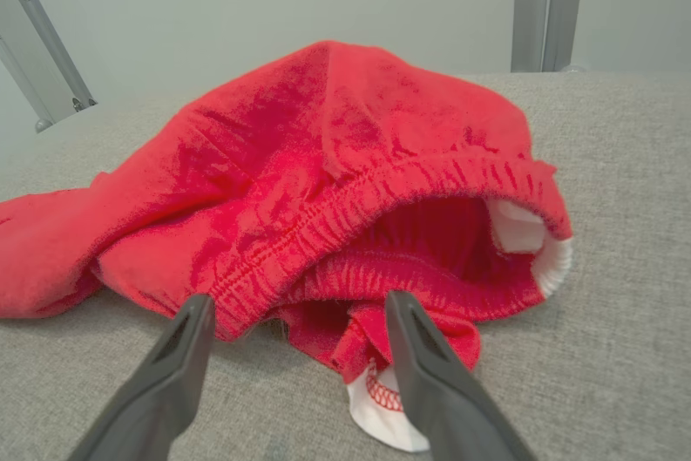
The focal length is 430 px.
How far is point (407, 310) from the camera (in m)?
0.10
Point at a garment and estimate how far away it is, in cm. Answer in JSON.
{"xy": [341, 183], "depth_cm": 13.1}
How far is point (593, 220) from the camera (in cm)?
16.9
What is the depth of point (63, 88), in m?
1.05
